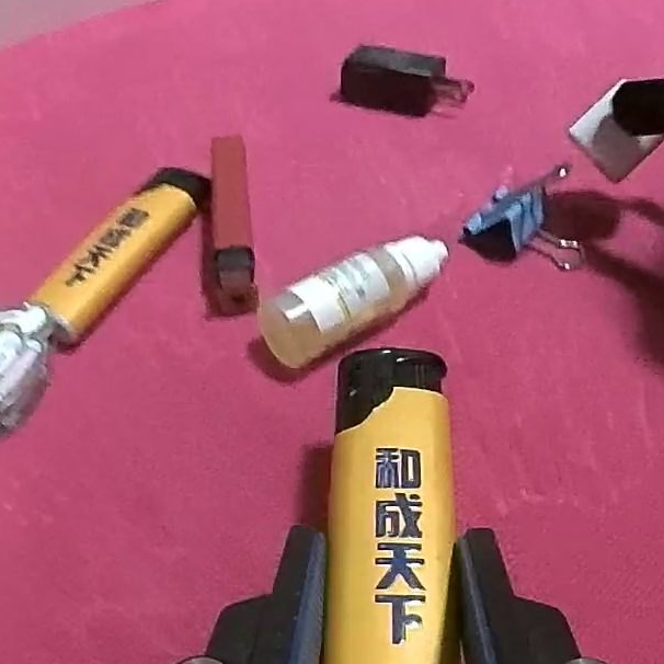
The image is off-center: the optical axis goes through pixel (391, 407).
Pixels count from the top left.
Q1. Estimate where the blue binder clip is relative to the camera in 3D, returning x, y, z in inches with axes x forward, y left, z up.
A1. (8.5, -1.6, 2.3)

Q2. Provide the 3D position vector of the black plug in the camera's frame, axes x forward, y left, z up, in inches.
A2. (10.9, -0.3, 5.4)

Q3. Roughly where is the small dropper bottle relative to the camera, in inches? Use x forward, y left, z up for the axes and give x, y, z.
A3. (7.1, 0.4, 1.0)

